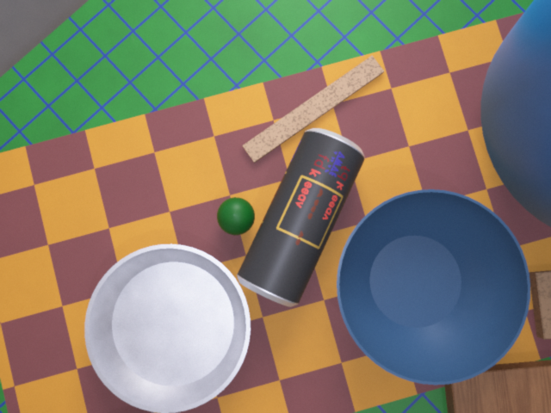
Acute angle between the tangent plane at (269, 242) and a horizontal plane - 31 deg
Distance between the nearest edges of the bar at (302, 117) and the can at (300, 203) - 0.5 inches
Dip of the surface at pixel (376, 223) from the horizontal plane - 56 deg
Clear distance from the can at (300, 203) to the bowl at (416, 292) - 0.7 inches
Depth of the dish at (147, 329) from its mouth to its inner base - 0.8 inches
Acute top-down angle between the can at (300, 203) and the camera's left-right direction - 65 deg
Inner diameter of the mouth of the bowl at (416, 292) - 5.4 inches
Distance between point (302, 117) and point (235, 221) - 4.3 inches
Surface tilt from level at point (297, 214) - 8 deg
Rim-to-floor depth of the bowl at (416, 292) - 1.8 inches
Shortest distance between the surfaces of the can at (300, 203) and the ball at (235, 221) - 0.3 inches
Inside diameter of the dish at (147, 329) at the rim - 4.8 inches
